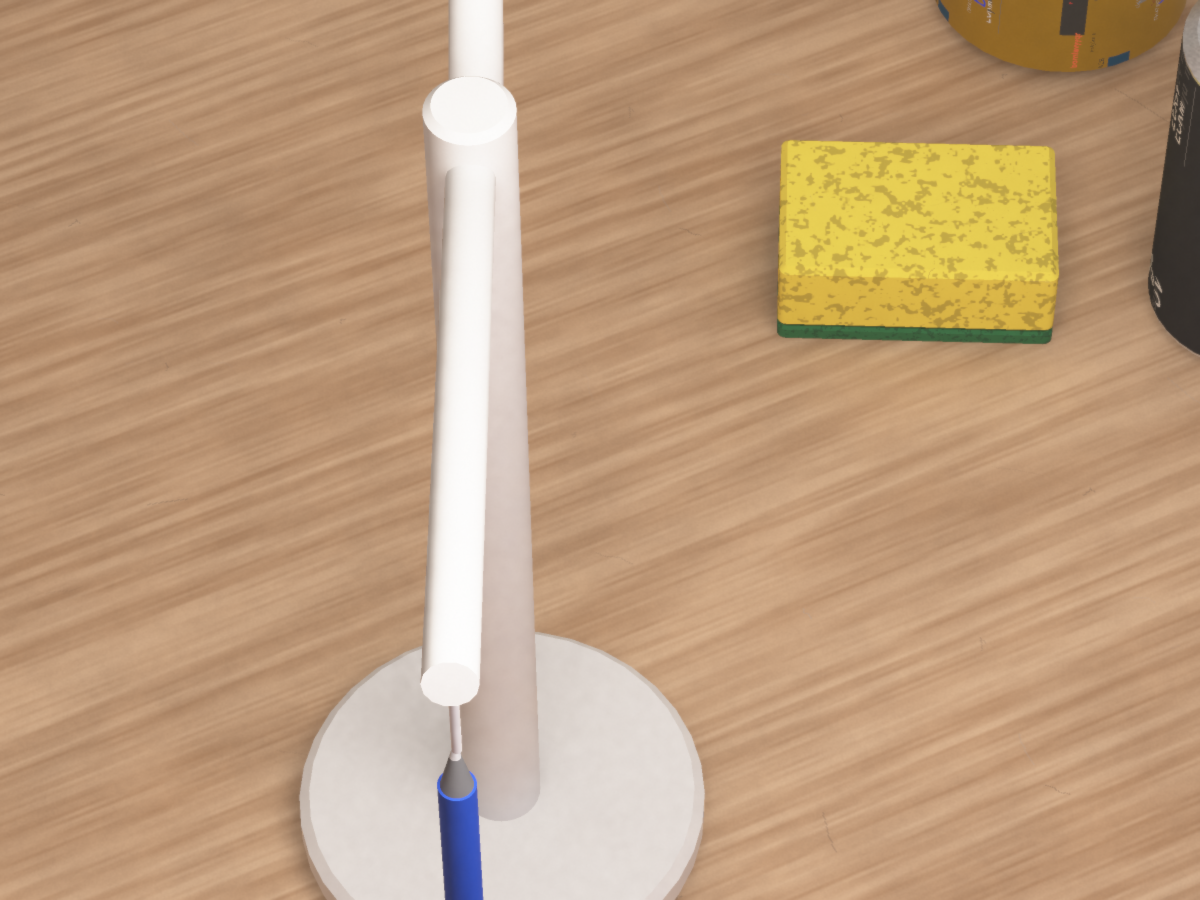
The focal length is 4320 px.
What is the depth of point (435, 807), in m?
1.252
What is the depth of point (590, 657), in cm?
128.4
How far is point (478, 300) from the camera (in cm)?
98.3
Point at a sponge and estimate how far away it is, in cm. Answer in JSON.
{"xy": [917, 242], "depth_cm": 135.7}
